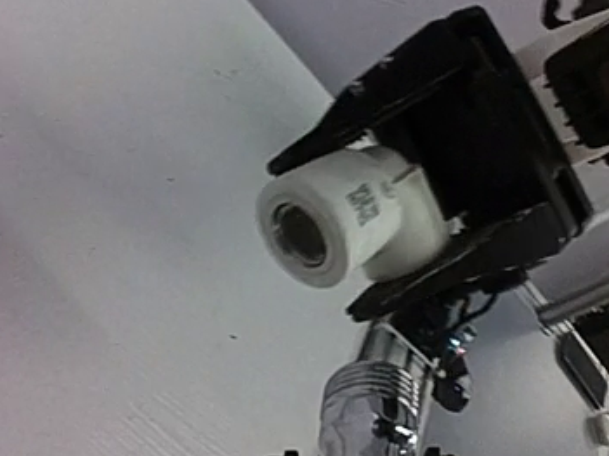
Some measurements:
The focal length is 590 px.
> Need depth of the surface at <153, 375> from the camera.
About 0.419 metres
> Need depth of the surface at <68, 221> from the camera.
About 0.423 metres
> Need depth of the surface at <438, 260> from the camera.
About 0.195 metres
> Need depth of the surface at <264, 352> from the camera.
About 0.504 metres
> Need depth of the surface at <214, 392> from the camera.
About 0.449 metres
